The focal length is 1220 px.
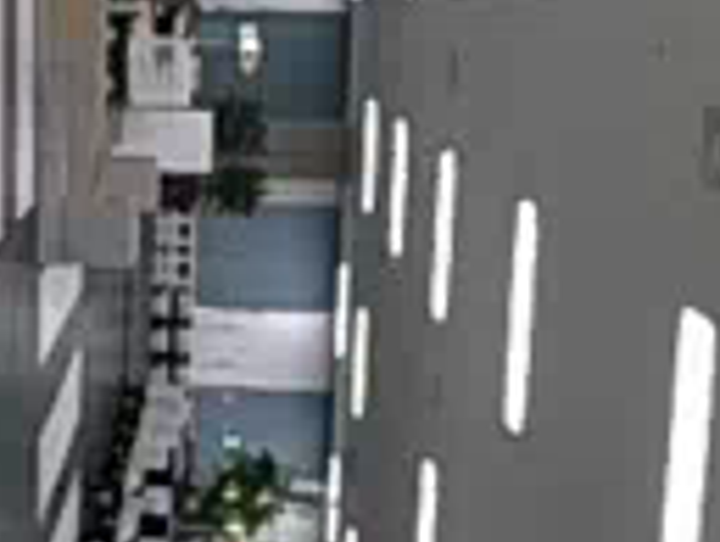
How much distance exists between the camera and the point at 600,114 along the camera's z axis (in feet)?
18.408

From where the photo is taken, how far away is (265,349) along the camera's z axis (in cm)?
1225.6

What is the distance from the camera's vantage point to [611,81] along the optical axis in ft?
17.849

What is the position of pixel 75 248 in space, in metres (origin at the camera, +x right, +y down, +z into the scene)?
(-1.610, -0.122, 6.700)

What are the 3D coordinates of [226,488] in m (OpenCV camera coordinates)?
(-1.200, 1.886, 10.688)

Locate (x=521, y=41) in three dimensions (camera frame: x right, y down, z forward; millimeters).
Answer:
(874, -1292, 6975)

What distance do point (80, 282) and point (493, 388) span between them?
9.983 feet

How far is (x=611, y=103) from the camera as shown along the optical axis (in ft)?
17.841

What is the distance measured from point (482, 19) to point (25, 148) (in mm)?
3379

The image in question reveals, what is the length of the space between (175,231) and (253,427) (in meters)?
2.116

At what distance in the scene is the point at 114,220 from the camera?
6.776 m

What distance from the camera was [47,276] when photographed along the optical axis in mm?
6930

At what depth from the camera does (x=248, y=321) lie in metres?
12.276

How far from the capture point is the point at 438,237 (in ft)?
29.540

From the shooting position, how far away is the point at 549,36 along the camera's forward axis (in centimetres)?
646.0

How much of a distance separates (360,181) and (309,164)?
0.718 m
